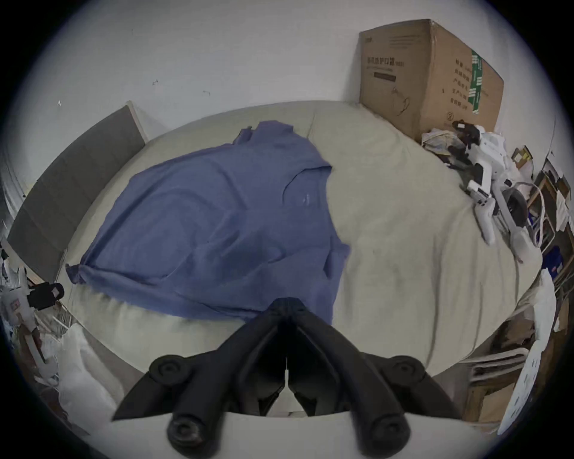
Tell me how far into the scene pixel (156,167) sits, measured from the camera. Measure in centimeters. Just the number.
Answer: 43.5
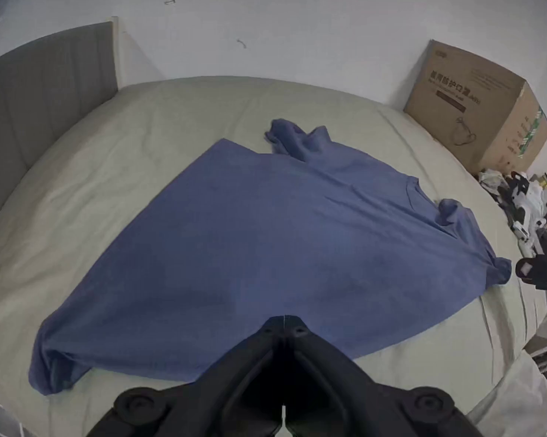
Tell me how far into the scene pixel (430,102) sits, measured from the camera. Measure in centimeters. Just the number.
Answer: 76.5
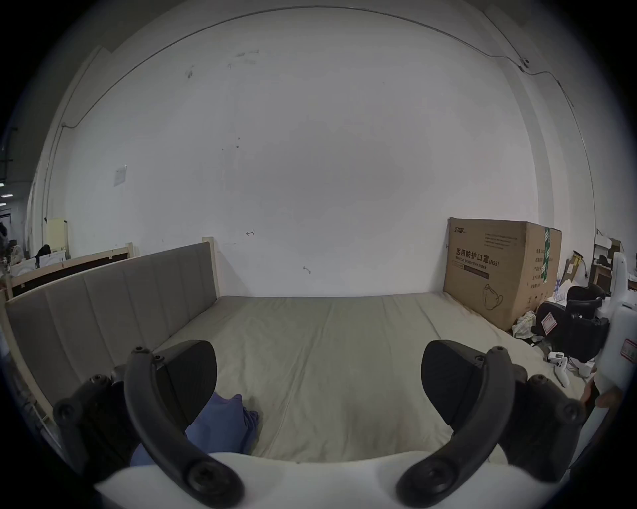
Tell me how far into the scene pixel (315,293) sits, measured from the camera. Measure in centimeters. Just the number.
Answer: 111.0
